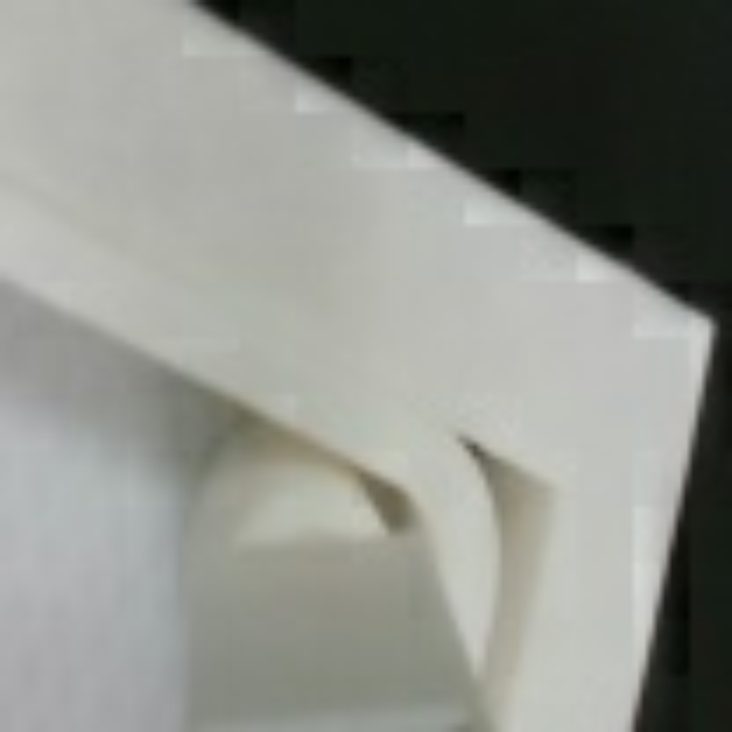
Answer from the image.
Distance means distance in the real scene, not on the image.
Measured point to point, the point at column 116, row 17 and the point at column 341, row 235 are 35mm apart.
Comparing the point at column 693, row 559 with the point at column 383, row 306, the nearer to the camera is the point at column 383, row 306.
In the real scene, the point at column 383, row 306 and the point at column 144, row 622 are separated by 55mm, point to point.
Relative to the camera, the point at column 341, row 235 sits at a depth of 156mm.
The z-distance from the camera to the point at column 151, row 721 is 187mm.
